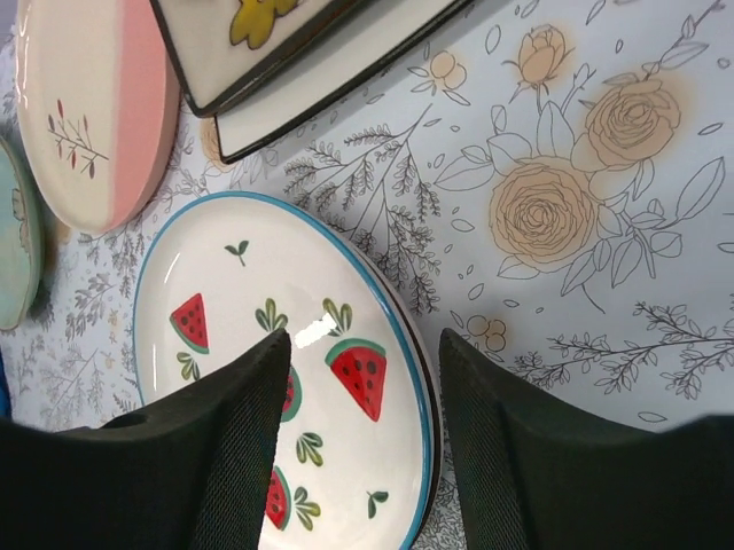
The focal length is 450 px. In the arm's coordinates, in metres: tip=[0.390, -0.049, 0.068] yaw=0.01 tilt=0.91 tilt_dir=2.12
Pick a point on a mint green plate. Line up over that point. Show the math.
Mint green plate: at (21, 235)
Spot straight below the gripper: (398, 324)
Gap right in the picture ~ -0.417 m
Gap up in the picture ~ 0.027 m
Picture right, in the arm's axes = (cos(yaw), sin(yaw)) = (cos(0.01), sin(0.01)) = (1.000, 0.010)
Picture up, in the arm's axes = (-sin(yaw), cos(yaw)) = (-0.010, 1.000)
Move = gap right * picture right + gap up * picture up = -0.417 * (1.000, 0.010) + 0.027 * (-0.010, 1.000) = (-0.417, 0.023) m
Goal = tip + move = (0.390, -0.049) + (-0.417, 0.023) = (-0.027, -0.026) m
Length of the move = sqrt((-0.417)**2 + 0.023**2) = 0.418 m
Lined up before moving (within 0.02 m)? 0.418 >= 0.02, so no
